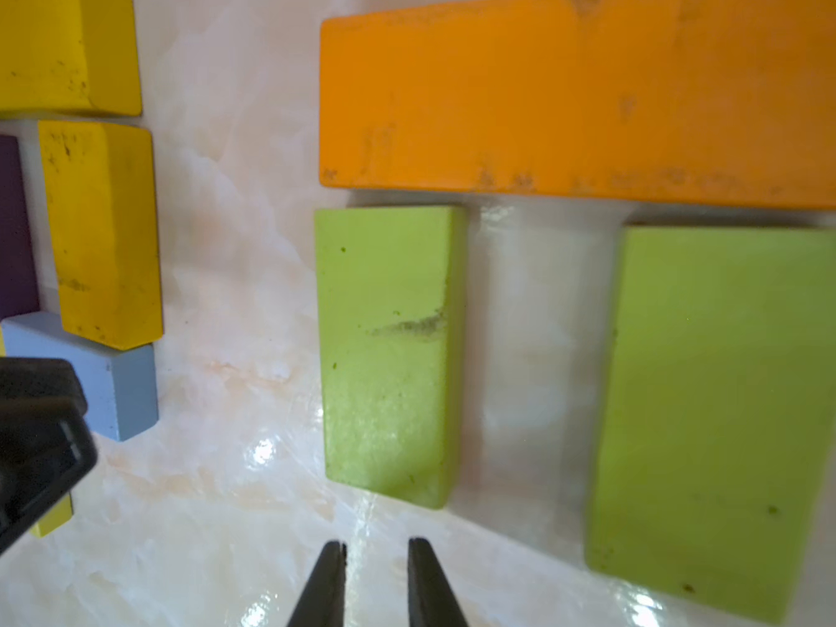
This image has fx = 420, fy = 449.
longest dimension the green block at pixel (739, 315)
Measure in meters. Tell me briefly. Around 0.059 m long.
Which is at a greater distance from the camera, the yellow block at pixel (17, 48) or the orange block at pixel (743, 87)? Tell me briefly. Probably the yellow block.
